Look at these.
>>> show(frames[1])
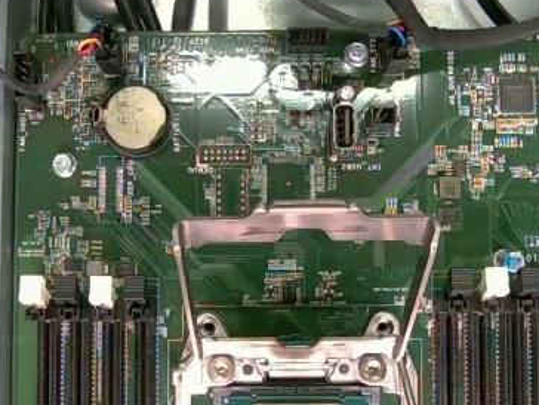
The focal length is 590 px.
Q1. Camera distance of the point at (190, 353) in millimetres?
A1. 180 mm

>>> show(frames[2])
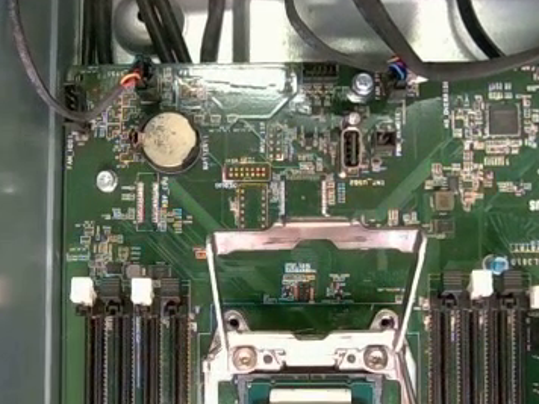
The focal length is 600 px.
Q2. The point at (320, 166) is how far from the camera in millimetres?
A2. 222 mm

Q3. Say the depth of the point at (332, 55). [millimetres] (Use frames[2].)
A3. 222 mm

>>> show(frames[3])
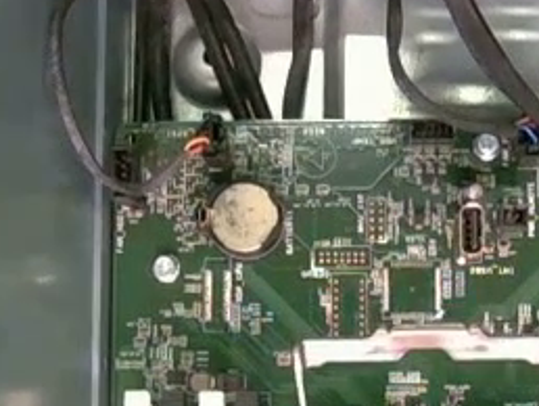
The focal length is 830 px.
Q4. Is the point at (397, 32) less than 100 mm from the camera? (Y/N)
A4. N

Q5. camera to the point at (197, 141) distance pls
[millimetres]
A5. 234 mm

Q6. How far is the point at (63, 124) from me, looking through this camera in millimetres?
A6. 229 mm

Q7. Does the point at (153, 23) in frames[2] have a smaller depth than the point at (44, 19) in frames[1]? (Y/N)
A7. N

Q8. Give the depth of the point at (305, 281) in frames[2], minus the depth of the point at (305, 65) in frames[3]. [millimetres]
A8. -54 mm

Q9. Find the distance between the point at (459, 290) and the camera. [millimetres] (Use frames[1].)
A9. 178 mm

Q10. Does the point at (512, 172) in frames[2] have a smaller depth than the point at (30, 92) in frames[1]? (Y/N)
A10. N

